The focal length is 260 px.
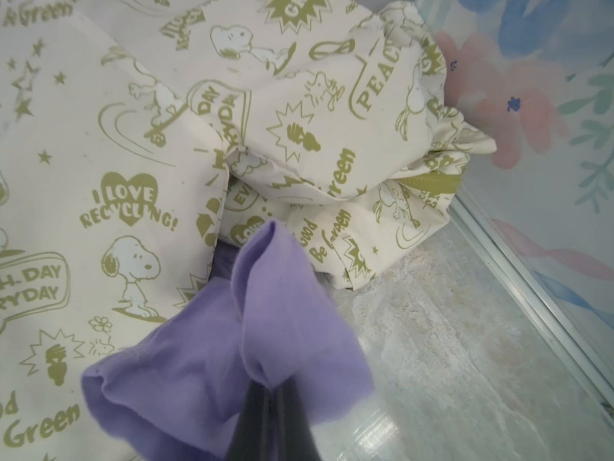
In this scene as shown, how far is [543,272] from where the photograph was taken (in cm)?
33.7

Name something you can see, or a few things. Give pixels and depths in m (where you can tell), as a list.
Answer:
- cream garment [82, 160]: 0.136 m
- lavender cloth [226, 359]

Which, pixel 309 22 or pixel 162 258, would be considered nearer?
pixel 162 258

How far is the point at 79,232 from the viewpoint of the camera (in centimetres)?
14.1

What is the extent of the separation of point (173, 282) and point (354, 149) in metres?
0.14

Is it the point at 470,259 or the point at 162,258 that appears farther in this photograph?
the point at 470,259

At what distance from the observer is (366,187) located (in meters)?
0.19

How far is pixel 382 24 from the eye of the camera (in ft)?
0.67

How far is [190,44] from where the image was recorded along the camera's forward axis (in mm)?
152

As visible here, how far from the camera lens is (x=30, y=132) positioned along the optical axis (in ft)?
0.42

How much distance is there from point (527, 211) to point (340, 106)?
0.866ft

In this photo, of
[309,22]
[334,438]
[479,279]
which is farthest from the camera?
[479,279]

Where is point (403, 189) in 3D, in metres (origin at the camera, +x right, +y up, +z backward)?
(0.097, 0.039, -0.284)

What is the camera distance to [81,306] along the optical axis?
0.15m

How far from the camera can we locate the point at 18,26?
0.14 m

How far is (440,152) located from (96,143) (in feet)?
0.92

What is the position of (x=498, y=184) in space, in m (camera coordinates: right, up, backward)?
(0.210, 0.048, -0.320)

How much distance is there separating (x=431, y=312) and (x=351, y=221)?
0.406 ft
